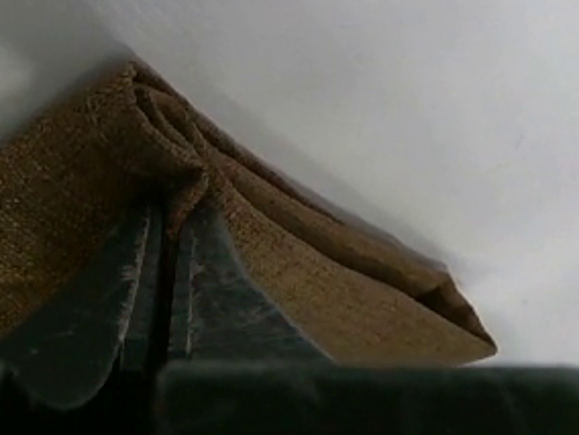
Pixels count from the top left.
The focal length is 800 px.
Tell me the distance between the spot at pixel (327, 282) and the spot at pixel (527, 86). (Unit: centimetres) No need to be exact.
about 7 centimetres
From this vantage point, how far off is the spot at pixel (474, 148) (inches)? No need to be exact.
about 8 inches
